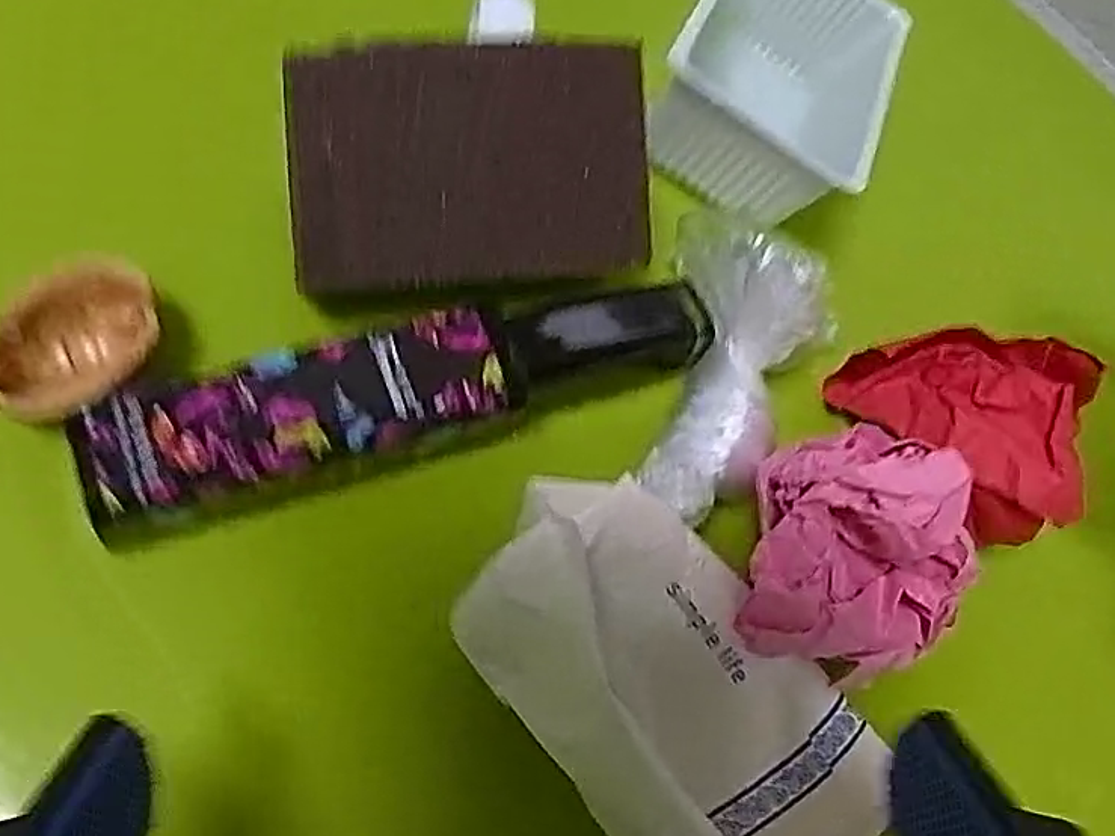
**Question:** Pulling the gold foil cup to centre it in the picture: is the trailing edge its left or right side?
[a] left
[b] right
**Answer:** a

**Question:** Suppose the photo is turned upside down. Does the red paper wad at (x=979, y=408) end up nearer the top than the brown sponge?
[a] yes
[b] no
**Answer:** a

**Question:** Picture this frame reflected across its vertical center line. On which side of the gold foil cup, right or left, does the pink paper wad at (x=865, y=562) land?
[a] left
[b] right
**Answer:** a

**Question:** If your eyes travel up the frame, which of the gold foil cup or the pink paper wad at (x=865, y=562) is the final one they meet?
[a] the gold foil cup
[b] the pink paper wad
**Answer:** a

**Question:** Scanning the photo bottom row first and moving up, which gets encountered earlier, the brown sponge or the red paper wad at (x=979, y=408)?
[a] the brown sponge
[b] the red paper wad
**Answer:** b

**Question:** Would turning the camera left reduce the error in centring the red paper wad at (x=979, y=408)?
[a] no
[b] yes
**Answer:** a

